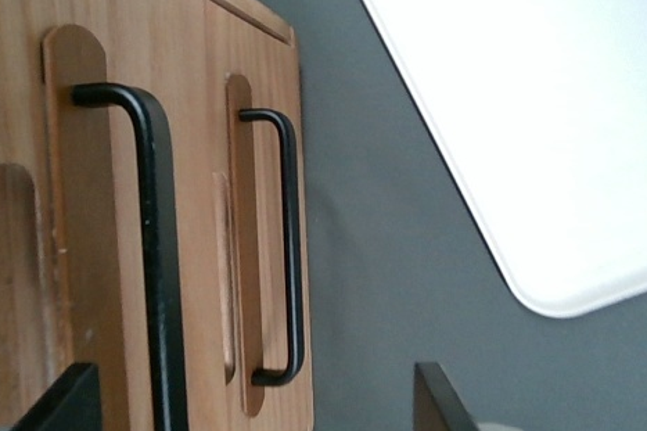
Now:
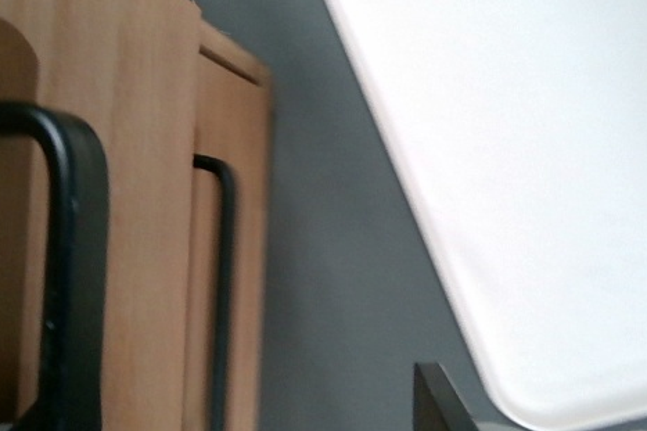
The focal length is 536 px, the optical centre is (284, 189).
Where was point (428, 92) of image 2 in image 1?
[440, 37]
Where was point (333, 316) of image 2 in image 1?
[371, 241]
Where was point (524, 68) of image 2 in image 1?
[523, 9]
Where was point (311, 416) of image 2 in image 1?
[359, 326]
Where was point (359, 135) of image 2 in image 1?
[381, 81]
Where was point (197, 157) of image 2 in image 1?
[257, 113]
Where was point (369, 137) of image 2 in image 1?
[390, 82]
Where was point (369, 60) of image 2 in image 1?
[385, 13]
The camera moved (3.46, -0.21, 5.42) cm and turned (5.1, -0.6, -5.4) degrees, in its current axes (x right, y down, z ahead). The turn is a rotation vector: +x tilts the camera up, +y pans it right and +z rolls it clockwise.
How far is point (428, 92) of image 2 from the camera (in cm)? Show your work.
Same point in image 1: (440, 37)
Lens distortion: small
Corrected for the turn = (440, 37) rotated by (-5.1, 0.6, 5.4) degrees = (454, 102)
Disparity in x = 454 - 428 = 26 px
Pixels from centre = 454 - 284 = 170 px
Depth = (focal length × move right - pixels from centre × move ahead) / disparity = (536 × 3.46 - 170 × 5.42) / 26 = (1854.56 - 921.4) / 26 = 933.16 / 26 = 35.9 cm
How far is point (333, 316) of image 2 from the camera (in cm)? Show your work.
Same point in image 1: (371, 241)
Lens distortion: small
Corrected for the turn = (371, 241) rotated by (-5.1, 0.6, 5.4) degrees = (370, 298)
Disparity in x = 370 - 333 = 37 px
Pixels from centre = 370 - 284 = 86 px
Depth = (focal length × move right - pixels from centre × move ahead) / disparity = (536 × 3.46 - 86 × 5.42) / 37 = (1854.56 - 466.12) / 37 = 1388.44 / 37 = 37.5 cm
